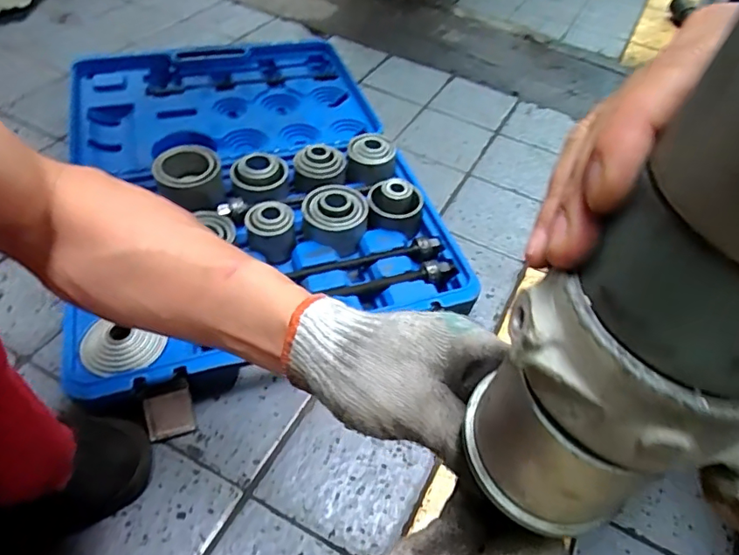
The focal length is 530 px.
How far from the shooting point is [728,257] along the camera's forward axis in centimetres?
10.9

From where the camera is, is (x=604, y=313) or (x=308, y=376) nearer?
(x=604, y=313)

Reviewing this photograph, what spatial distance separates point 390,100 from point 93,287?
0.810m

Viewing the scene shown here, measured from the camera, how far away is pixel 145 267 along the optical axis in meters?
0.353

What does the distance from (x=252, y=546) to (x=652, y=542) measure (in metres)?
0.398

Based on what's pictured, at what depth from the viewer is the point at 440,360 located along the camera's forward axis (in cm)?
27.6

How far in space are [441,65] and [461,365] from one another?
1.043 metres

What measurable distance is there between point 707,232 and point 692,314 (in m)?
0.022

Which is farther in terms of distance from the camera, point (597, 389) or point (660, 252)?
point (597, 389)

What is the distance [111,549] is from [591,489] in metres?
0.485

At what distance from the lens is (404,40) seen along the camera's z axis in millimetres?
1185

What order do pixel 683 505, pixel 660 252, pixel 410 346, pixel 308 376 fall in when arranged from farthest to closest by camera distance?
pixel 683 505, pixel 308 376, pixel 410 346, pixel 660 252

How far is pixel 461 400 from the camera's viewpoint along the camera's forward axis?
10.68 inches

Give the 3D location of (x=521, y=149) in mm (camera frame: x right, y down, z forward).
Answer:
(285, -238, 959)

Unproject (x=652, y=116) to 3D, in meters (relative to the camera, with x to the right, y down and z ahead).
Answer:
(0.074, -0.042, 0.132)

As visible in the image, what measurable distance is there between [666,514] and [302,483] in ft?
1.250

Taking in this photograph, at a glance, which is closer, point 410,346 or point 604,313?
point 604,313

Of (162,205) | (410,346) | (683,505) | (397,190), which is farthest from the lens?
(397,190)

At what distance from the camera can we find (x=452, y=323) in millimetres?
280

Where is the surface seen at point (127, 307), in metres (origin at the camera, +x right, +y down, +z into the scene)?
(-0.161, 0.019, 0.360)

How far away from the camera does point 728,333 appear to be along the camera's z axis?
12.0 centimetres

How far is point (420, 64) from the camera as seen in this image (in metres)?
1.149

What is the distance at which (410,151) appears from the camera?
37.13 inches
